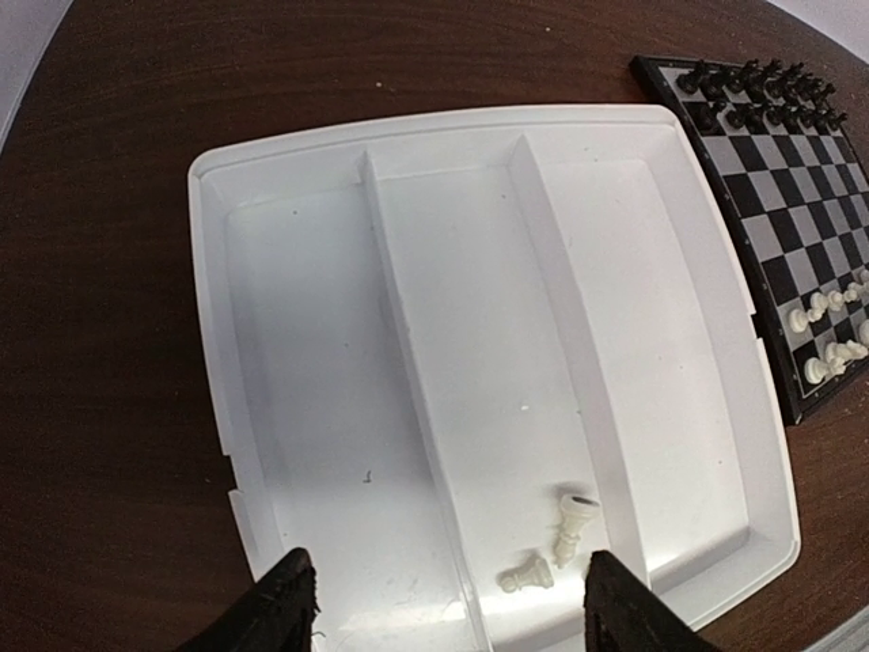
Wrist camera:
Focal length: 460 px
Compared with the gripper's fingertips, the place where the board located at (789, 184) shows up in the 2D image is higher.
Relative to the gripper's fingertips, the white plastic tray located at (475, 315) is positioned 0 inches to the right, 0 inches up and 6 inches forward.
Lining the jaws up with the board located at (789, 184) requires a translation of 10 inches to the right and 3 inches up.
